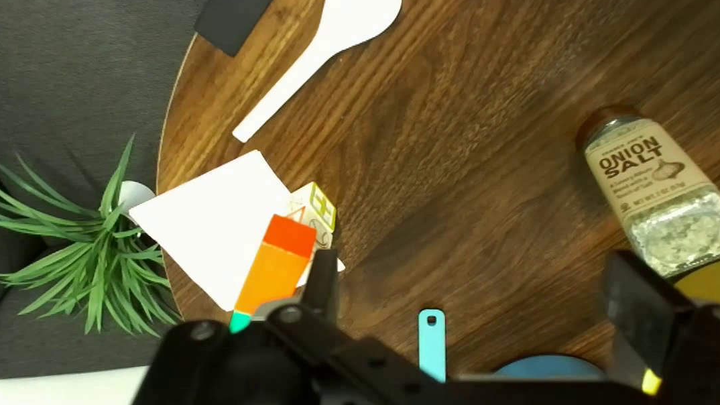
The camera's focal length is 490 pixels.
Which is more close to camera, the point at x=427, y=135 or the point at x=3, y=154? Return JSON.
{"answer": "point at x=427, y=135"}

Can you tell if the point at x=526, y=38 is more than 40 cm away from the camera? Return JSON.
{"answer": false}

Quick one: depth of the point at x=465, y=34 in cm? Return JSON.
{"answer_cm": 28.6}

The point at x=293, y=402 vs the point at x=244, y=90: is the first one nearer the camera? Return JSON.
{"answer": true}

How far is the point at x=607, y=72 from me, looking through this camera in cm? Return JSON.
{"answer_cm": 29.1}

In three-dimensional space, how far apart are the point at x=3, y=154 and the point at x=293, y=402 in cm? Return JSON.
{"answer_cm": 133.5}

